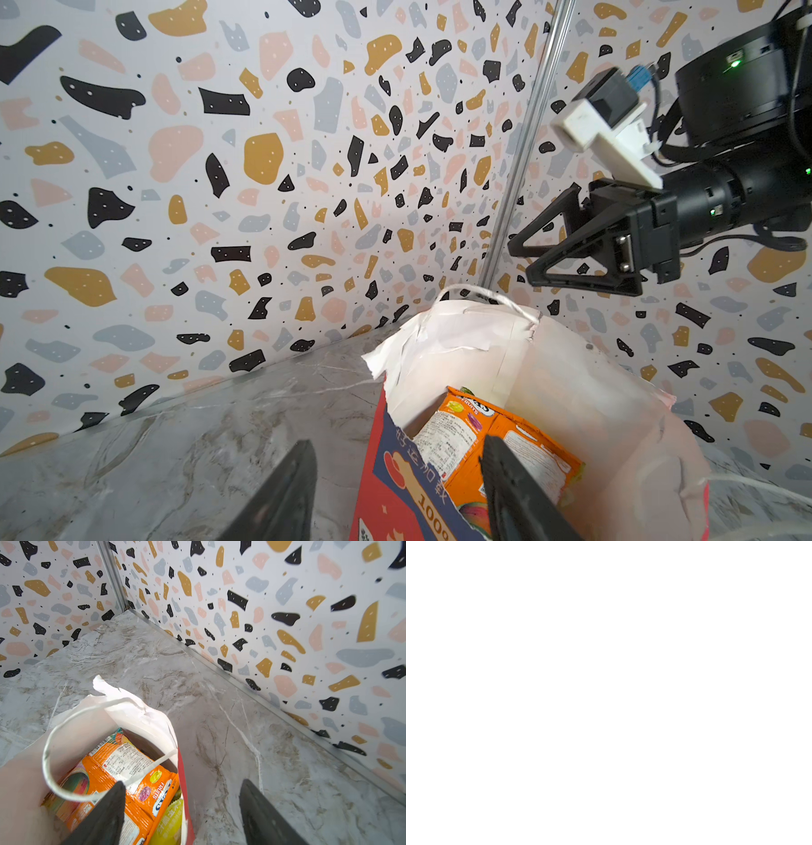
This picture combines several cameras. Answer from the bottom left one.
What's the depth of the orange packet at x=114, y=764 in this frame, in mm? around 224 mm
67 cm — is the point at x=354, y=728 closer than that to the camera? yes
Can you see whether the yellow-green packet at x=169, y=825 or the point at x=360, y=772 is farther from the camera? the point at x=360, y=772
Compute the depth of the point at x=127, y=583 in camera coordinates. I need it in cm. around 62.4 cm
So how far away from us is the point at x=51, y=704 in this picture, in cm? around 44.2 cm
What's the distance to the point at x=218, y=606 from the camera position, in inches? around 17.1 in
